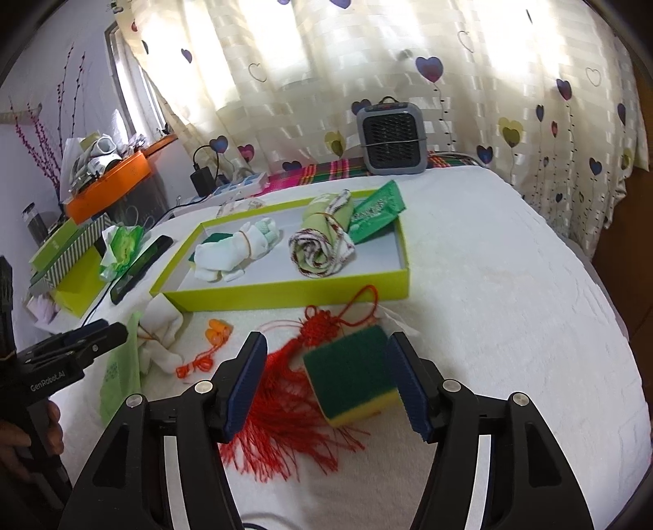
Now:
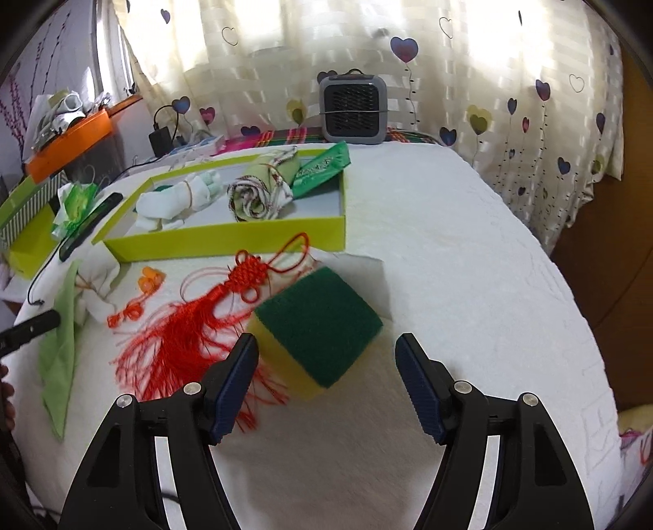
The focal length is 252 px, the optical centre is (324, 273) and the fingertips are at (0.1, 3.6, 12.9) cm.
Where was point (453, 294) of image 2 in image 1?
[508, 333]
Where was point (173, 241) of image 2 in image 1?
[238, 294]
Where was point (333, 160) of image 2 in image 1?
[387, 204]
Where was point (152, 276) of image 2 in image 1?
[220, 329]
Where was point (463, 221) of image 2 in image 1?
[513, 253]
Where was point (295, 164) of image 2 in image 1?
[349, 208]
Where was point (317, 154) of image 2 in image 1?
[369, 195]
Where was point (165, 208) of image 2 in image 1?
[224, 260]
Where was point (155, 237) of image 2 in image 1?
[219, 291]
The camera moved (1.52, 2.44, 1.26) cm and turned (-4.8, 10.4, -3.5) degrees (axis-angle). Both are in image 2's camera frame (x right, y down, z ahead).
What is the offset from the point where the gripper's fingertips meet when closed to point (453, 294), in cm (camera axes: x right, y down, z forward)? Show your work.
Same point in image 1: (508, 333)
Lens distortion: too large to triangulate
Depth by eye ≈ 16.4 cm
Right of the camera ≈ 9.3 cm
Down from the camera ≈ 1.6 cm
Offset = (right, down, depth) − fingertips = (9.3, 1.6, 16.4) − (0.1, 3.6, 12.9) = (9.2, -2.0, 3.5) cm
Between the fingers? no
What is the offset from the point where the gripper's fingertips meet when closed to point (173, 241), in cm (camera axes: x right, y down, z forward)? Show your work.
Same point in image 1: (238, 294)
Lens distortion: too large to triangulate
Depth by eye ≈ 18.7 cm
Right of the camera ≈ -13.0 cm
Down from the camera ≈ -2.8 cm
Offset = (right, down, depth) − fingertips = (-13.0, -2.8, 18.7) − (0.1, 3.6, 12.9) = (-13.1, -6.4, 5.8) cm
Between the fingers? no
